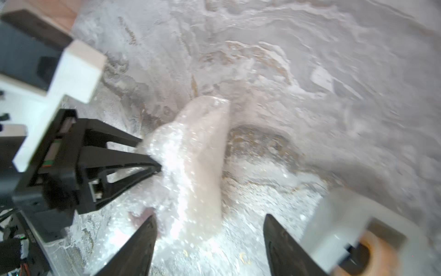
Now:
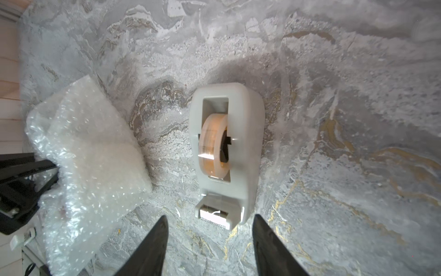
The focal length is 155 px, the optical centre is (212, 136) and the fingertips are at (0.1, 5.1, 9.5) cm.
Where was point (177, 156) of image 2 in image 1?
[262, 212]
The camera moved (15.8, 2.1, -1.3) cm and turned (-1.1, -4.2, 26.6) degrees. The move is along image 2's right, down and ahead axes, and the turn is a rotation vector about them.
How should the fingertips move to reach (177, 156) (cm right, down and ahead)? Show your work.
Match in image 1: (262, 212)
Lens distortion: small
Without the rotation = (262, 212) rotated by (1.1, 4.2, -26.6) degrees = (303, 177)
Disparity in x = 303 − 177 = 126 px
Pixels from centre = 303 − 212 = 91 px
Depth = (focal length × move right − pixels from centre × move ahead) / disparity = (155 × 15.8 − 91 × (-1.3)) / 126 = (2449 − (-118.3)) / 126 = 2567.3 / 126 = 20.4 cm
Right of the camera = (x − centre x) × depth / focal length = (177 − 212) × 20.4 / 155 = -4.6 cm
Down from the camera = (y − centre y) × depth / focal length = (156 − 136) × 20.4 / 155 = 2.6 cm
Offset = (right, down, depth) − fingertips = (-4.6, 2.6, 20.4) − (0.1, 5.1, 9.5) = (-4.7, -2.5, 10.9) cm
Between the fingers? no
